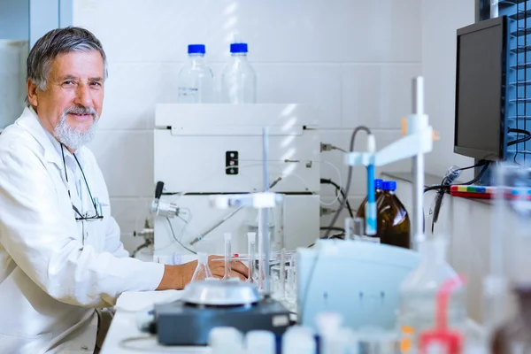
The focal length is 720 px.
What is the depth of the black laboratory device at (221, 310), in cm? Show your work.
Edges: (155, 327), (290, 312)
Real size ≈ 22.2 cm
Apparent size = sqrt((290 - 155)^2 + (327 - 312)^2) = 136 px
Depth = focal length * real size / apparent size = 720 * 22.2 / 136 = 117.5 cm
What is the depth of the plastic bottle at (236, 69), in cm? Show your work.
Edges: (238, 42), (238, 103)
Real size ≈ 22.4 cm
Apparent size = 103 - 42 = 61 px
Depth = focal length * real size / apparent size = 720 * 22.4 / 61 = 264.4 cm
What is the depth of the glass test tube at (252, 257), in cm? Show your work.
Edges: (251, 232), (251, 281)
Real size ≈ 11.7 cm
Apparent size = 281 - 232 = 49 px
Depth = focal length * real size / apparent size = 720 * 11.7 / 49 = 171.9 cm
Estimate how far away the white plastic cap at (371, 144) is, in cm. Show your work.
Edges: (371, 133), (371, 152)
Real size ≈ 3.3 cm
Apparent size = 152 - 133 = 19 px
Depth = focal length * real size / apparent size = 720 * 3.3 / 19 = 125.1 cm
